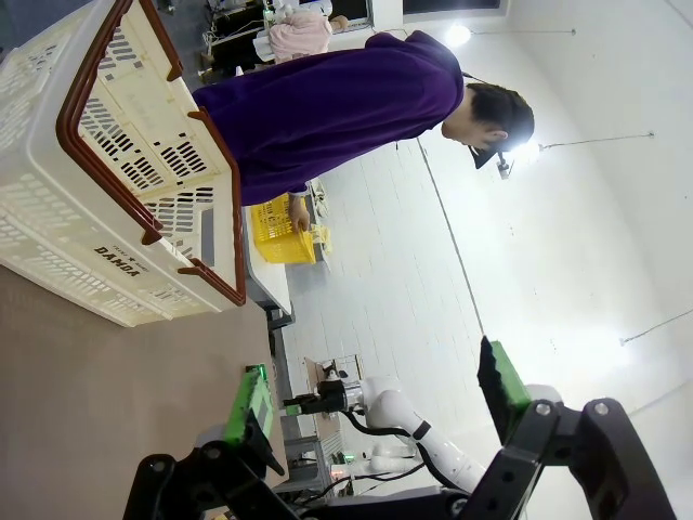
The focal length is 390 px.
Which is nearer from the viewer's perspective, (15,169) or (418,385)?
(15,169)

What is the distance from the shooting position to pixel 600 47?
3894 mm

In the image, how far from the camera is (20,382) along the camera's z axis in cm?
29.8

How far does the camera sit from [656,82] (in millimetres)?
3206

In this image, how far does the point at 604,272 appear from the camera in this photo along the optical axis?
4112mm

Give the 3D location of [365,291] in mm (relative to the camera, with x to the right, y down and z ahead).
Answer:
(201, 301, 4712)

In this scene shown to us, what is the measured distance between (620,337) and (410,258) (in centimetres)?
279.5

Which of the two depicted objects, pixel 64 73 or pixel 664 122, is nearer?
pixel 64 73

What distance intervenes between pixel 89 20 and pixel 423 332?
4.433m

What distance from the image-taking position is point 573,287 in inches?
164.00

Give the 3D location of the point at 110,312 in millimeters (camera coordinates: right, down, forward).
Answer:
(-331, 63, 476)

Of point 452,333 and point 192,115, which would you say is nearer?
point 192,115

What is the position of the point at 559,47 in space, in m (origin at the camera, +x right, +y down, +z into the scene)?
(3.164, -3.303, 4.662)

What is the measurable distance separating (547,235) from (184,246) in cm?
471.7

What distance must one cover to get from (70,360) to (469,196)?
16.051ft

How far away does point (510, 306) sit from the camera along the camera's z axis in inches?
168.89

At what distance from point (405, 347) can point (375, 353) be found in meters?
0.359

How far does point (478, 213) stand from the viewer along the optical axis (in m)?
4.708

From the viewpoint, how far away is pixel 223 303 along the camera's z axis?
1.688 feet

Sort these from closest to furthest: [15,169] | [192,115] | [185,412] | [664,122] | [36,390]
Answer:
[15,169] → [36,390] → [192,115] → [185,412] → [664,122]

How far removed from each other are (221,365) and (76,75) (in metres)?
0.771

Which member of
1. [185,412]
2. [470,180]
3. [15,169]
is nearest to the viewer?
[15,169]

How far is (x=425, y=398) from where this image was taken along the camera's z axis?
420.8cm
